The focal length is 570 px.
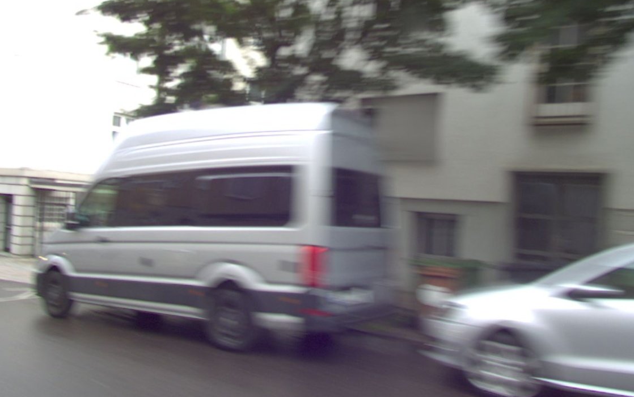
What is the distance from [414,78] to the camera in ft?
27.6

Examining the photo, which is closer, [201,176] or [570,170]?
[201,176]

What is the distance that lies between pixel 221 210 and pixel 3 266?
14873mm

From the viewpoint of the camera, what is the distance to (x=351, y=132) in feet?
21.0

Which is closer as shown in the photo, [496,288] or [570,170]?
[496,288]

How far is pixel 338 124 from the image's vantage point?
6300mm

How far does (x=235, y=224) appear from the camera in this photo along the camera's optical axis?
6.55 meters

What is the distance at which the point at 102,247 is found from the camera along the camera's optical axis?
778 centimetres

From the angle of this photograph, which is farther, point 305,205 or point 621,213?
point 621,213

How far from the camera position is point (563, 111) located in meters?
11.0

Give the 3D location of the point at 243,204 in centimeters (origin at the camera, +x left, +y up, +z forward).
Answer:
(85, -6, 651)

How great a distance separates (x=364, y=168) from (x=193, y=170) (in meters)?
2.12

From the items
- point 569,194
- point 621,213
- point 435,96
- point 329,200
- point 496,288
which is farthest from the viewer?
point 435,96

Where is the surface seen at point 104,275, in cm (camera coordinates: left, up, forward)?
(295, -104, 770)

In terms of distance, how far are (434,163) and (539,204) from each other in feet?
7.14

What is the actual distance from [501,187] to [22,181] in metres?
17.6

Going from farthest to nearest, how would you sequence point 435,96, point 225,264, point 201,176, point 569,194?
point 435,96 → point 569,194 → point 201,176 → point 225,264

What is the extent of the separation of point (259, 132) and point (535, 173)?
6.85m

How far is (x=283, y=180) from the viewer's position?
244 inches

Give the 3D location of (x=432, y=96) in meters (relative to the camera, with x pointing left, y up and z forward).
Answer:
(-2.46, 2.12, 12.36)

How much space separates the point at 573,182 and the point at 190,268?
7.78 meters

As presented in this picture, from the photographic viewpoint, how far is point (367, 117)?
6.89m

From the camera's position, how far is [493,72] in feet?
25.7
